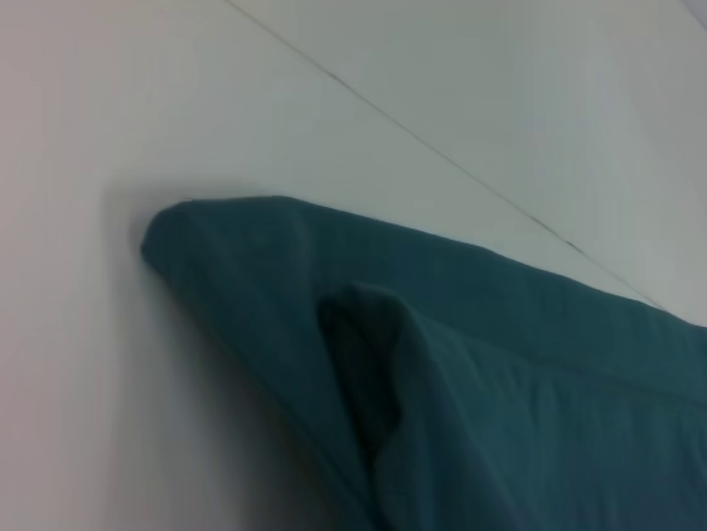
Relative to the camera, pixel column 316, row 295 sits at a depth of 256 mm.
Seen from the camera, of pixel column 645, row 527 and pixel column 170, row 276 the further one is pixel column 645, row 527.
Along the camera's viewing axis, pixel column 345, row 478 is 228 mm out.
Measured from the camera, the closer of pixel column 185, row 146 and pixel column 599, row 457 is pixel column 185, row 146.
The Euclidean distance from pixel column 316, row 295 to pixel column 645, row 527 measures 203 mm.
